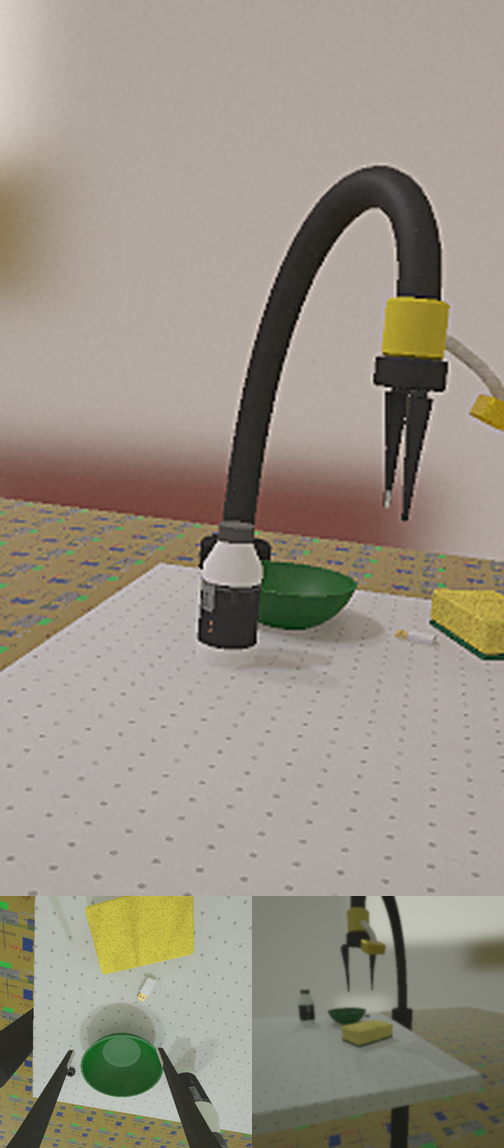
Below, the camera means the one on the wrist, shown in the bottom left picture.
| closer to fingertips, the plug at (x=146, y=988) vs the bowl at (x=121, y=1065) | the plug |
| move to the bottle at (x=201, y=1102) in tool frame | 12.9 cm right, then 13.5 cm down, then 4.2 cm forward |
| the sponge at (x=144, y=926) left-right relation to gripper | right |
| the sponge at (x=144, y=926) approach-axis distance ahead of gripper | 7.6 cm |
| the nut at (x=71, y=1071) L/R of the jaws | left |
